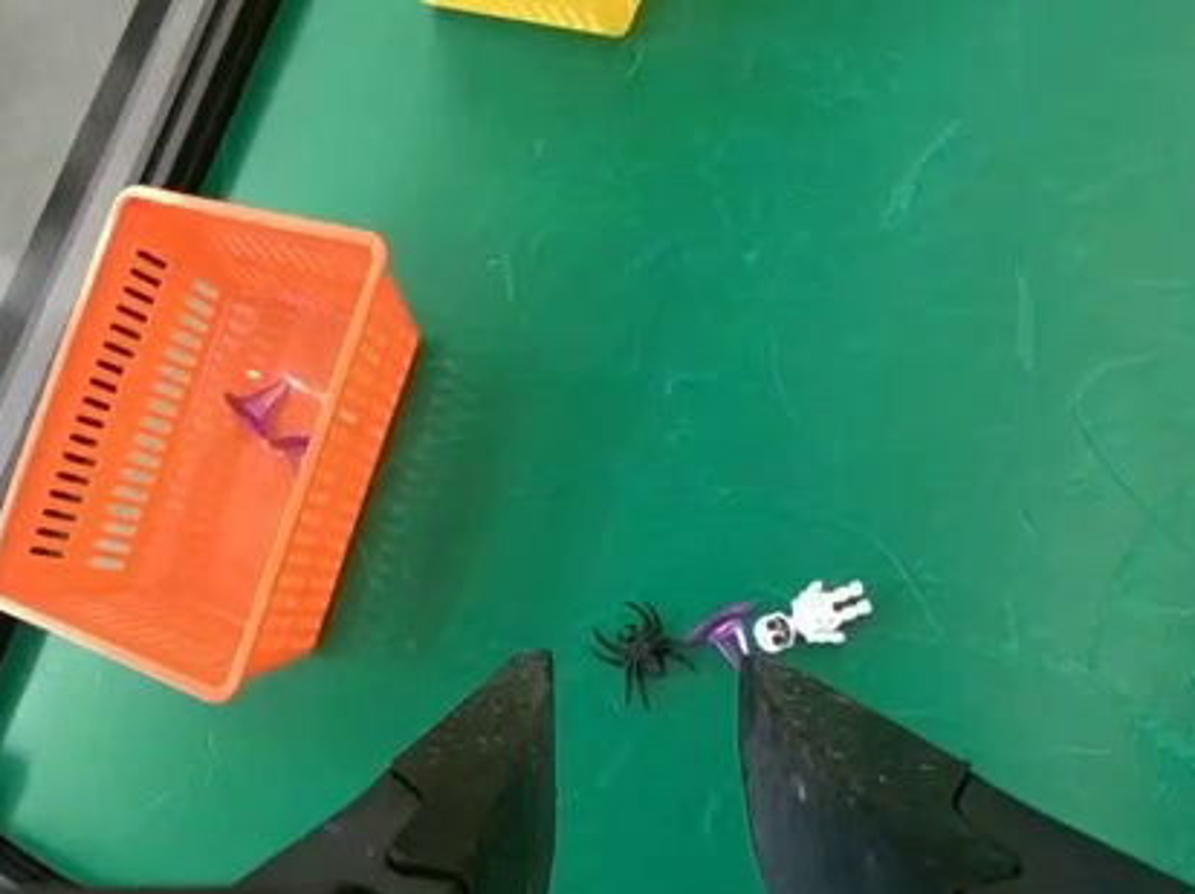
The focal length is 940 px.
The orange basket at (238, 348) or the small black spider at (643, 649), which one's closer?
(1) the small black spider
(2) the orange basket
1
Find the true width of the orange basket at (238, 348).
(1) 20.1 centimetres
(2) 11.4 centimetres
2
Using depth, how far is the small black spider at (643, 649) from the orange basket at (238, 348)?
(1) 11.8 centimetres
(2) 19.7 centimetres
2
